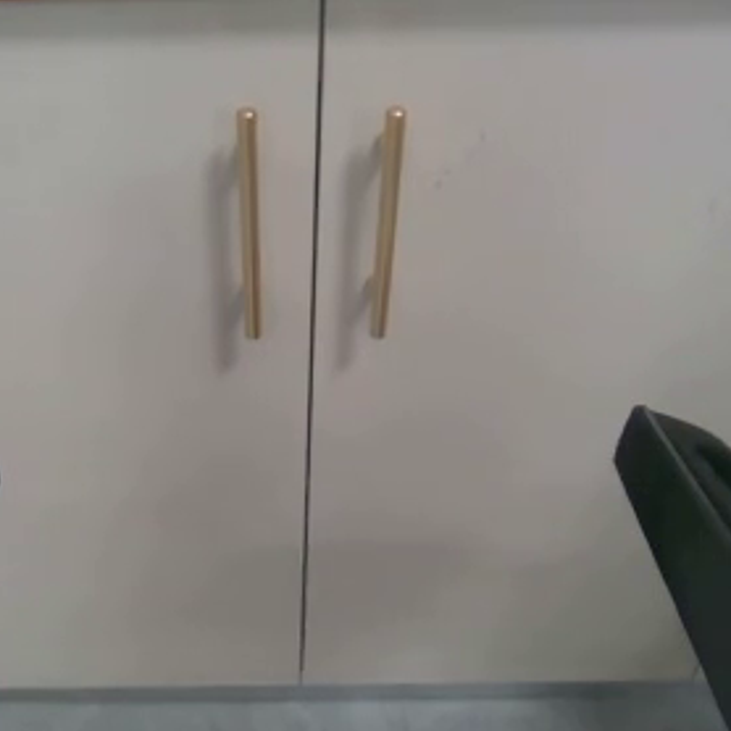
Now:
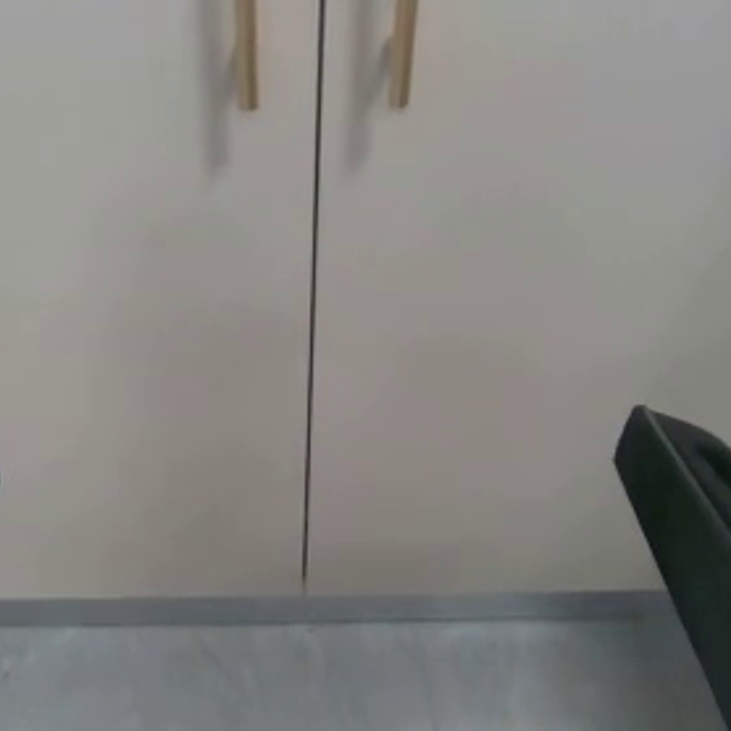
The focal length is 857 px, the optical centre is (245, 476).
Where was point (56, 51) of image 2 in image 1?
[96, 290]
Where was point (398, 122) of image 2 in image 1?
[380, 339]
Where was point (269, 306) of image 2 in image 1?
[271, 469]
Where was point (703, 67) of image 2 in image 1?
[633, 300]
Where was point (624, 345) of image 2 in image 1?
[576, 496]
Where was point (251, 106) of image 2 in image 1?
[257, 331]
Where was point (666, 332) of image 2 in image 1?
[612, 486]
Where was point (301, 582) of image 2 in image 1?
[298, 673]
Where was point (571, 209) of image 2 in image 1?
[527, 398]
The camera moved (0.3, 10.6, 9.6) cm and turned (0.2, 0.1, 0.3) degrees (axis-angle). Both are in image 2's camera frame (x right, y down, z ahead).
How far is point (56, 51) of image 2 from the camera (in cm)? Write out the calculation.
Match in image 1: (96, 290)
Lens distortion: small
With the camera's turn undone = (96, 290) rotated by (-0.2, -0.1, -0.3) degrees = (94, 294)
Disparity in y = 294 - 51 = 243 px
Pixels from centre = 294 - 476 = -182 px
Depth = (focal length * move down - pixels from centre * move ahead) / disparity = (857 * 10.6 - (-182) * 9.6) / 243 = (9084.2 - (-1747.2)) / 243 = 10831.4 / 243 = 44.6 cm
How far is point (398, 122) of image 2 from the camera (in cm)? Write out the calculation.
Match in image 1: (380, 339)
Lens distortion: small
With the camera's turn undone = (380, 339) rotated by (-0.2, -0.1, -0.3) degrees = (378, 341)
Disparity in y = 341 - 122 = 219 px
Pixels from centre = 341 - 476 = -135 px
Depth = (focal length * move down - pixels from centre * move ahead) / disparity = (857 * 10.6 - (-135) * 9.6) / 219 = (9084.2 - (-1296)) / 219 = 10380.2 / 219 = 47.4 cm
